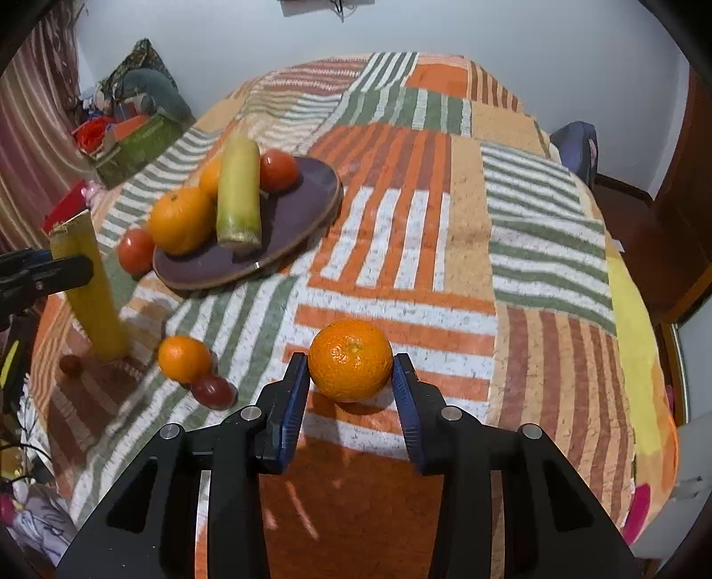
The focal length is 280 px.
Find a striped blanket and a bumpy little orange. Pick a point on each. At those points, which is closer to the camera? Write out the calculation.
Striped blanket: at (401, 267), depth ≈ 18.4 cm
Bumpy little orange: at (350, 360), depth ≈ 10.6 cm
Comparison: 10.6 < 18.4
Closer: bumpy little orange
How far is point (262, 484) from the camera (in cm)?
10.4
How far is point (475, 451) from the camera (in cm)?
5.9
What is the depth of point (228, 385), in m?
0.137
